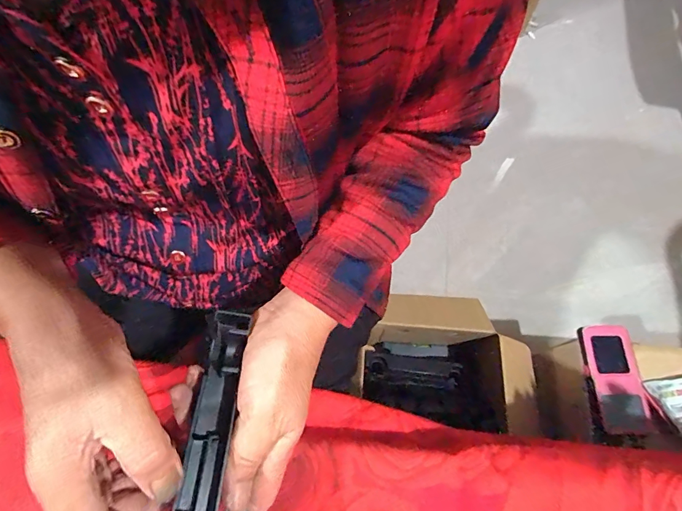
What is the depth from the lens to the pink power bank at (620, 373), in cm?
61.3
